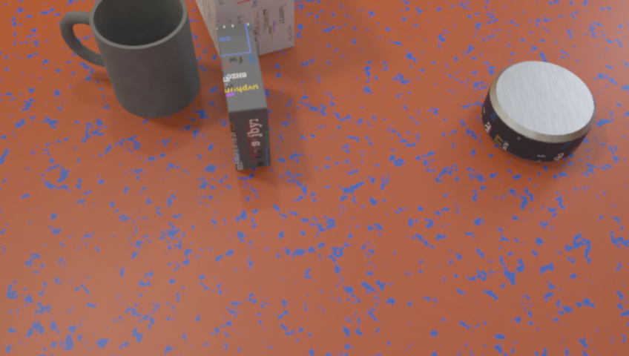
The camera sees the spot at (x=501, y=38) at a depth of 58 cm.
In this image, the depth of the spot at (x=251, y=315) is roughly 42 cm.
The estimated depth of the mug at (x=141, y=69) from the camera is 47 cm.
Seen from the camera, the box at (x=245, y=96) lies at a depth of 44 cm.
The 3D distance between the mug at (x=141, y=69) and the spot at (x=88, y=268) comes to 15 cm.
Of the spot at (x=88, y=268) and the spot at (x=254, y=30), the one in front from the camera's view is the spot at (x=88, y=268).
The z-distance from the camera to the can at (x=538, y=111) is 48 cm.
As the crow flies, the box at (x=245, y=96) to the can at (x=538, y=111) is 23 cm.
